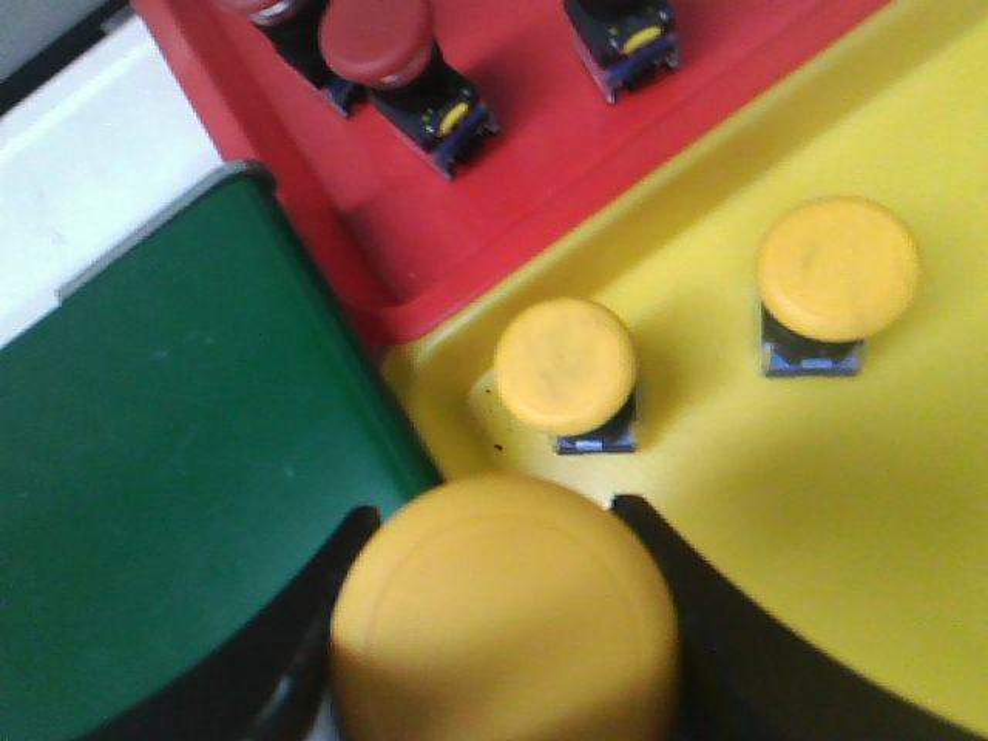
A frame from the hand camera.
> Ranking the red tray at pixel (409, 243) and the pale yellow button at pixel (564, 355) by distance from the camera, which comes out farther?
The red tray.
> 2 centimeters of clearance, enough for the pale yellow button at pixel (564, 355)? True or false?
False.
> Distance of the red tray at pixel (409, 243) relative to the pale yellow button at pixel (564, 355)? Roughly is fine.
Around 12 centimeters.
